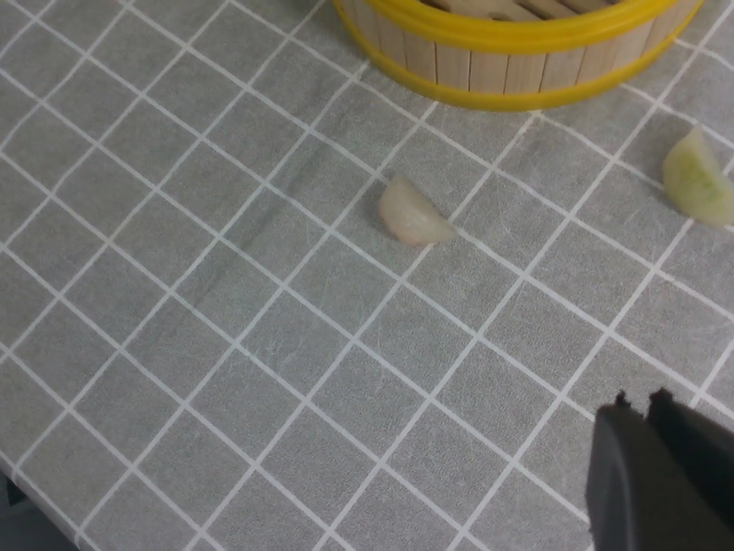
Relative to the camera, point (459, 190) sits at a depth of 38 centimetres.
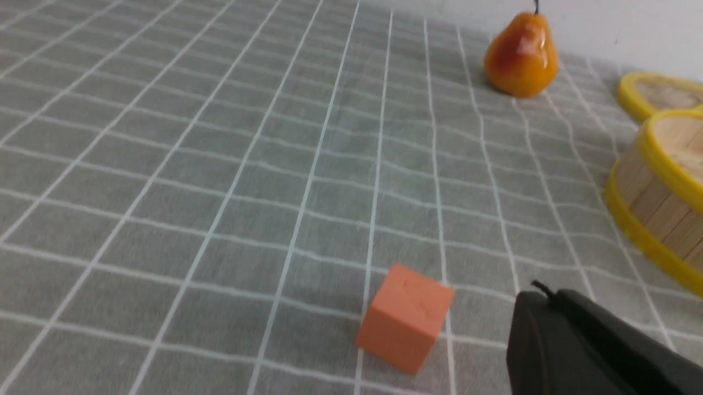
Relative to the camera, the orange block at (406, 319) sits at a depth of 24 centimetres.
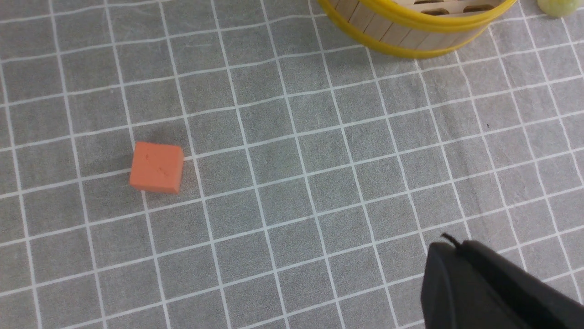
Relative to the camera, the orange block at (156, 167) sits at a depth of 35 centimetres.
